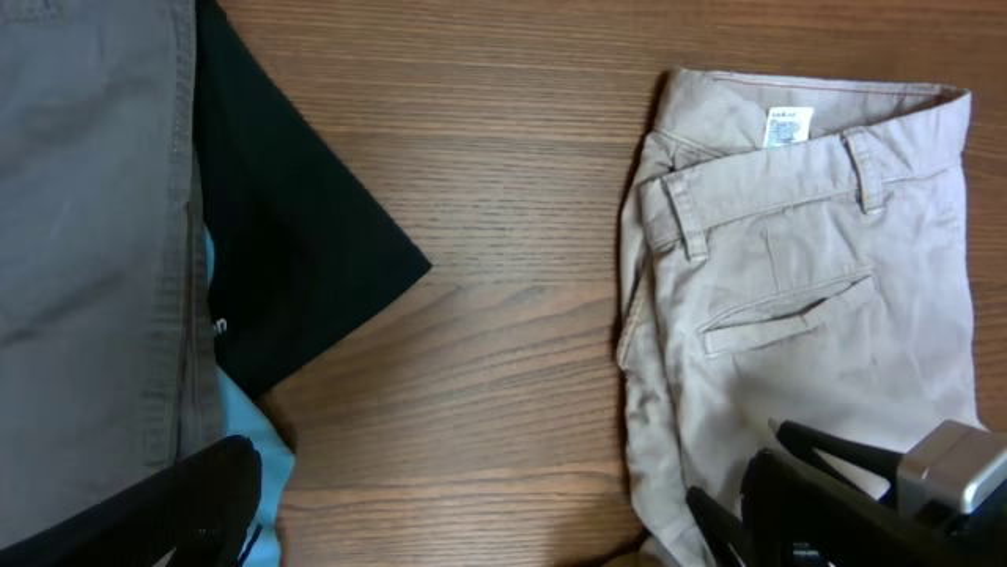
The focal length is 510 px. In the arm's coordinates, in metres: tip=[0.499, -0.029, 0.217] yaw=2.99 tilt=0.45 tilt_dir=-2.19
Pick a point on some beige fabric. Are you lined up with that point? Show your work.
Beige fabric: at (798, 301)
Where the gripper would land: (425, 319)
Error right in the image ≈ 0.244 m
Error up in the image ≈ 0.013 m
Image right, in the arm's axes = (cos(yaw), sin(yaw)) = (cos(2.99), sin(2.99)) = (-0.989, 0.151)
Image up, in the arm's axes = (-sin(yaw), cos(yaw)) = (-0.151, -0.989)
Move = error right × image right + error up × image up = 0.244 × (-0.989, 0.151) + 0.013 × (-0.151, -0.989) = (-0.243, 0.024) m
New position = tip + move = (0.499, -0.029) + (-0.243, 0.024) = (0.256, -0.005) m
Length of the move = √((-0.243)² + 0.024²) = 0.244 m
Lined up (within 0.02 m)? 0.244 ≥ 0.02, so no
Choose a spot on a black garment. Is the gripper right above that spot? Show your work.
Black garment: at (320, 260)
Where the gripper would land: (425, 319)
Error right in the image ≈ -0.060 m
Error up in the image ≈ 0.035 m
Image right, in the arm's axes = (cos(yaw), sin(yaw)) = (cos(2.99), sin(2.99)) = (-0.989, 0.151)
Image up, in the arm's axes = (-sin(yaw), cos(yaw)) = (-0.151, -0.989)
Move = error right × image right + error up × image up = -0.060 × (-0.989, 0.151) + 0.035 × (-0.151, -0.989) = (0.054, -0.044) m
New position = tip + move = (0.499, -0.029) + (0.054, -0.044) = (0.553, -0.073) m
Length of the move = √(0.054² + (-0.044)²) = 0.070 m
Lined up (within 0.02 m)? 0.070 ≥ 0.02, so no
